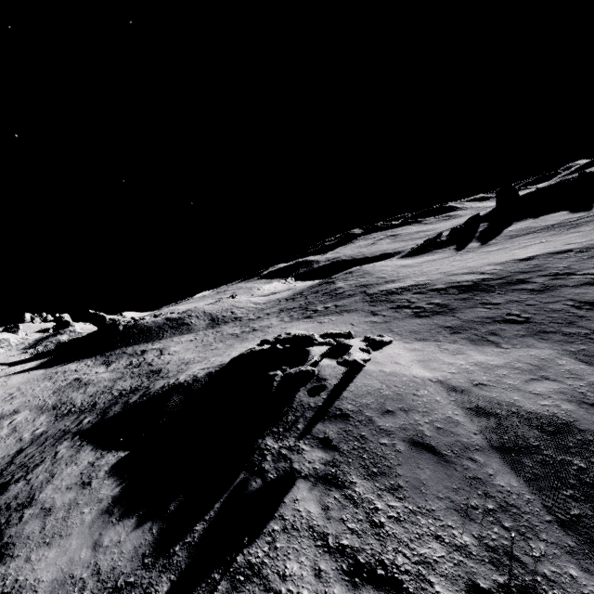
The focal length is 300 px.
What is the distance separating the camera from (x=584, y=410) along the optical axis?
7.01 metres

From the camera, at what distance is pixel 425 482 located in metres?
6.48

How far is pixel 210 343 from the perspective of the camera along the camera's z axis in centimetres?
2572

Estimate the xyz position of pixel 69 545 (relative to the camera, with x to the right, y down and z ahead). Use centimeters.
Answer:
(-540, 589, 704)

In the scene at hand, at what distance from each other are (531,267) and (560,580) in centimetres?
1686

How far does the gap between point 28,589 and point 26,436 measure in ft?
47.2

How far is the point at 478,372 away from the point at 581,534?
4.58m

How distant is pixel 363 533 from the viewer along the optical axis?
5.64 metres

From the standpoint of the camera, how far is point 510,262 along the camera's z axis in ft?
64.9

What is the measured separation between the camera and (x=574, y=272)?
1448cm

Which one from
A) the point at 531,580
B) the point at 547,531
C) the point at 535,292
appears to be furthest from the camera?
the point at 535,292

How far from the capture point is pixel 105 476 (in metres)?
9.34

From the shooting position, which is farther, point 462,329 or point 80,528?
point 462,329

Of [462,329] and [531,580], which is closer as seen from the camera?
[531,580]

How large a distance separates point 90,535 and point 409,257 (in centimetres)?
3952

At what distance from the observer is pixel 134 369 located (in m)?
25.5

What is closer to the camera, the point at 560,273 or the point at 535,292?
the point at 535,292

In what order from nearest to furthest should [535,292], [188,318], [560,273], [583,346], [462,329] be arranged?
[583,346]
[462,329]
[535,292]
[560,273]
[188,318]

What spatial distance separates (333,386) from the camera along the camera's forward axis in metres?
10.2

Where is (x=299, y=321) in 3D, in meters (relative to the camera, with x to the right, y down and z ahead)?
(0.17, 1.83, 22.05)

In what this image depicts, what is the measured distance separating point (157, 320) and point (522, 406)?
1570 inches

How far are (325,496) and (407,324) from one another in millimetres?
10024

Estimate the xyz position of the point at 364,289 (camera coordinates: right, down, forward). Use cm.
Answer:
(565, -66, 2495)
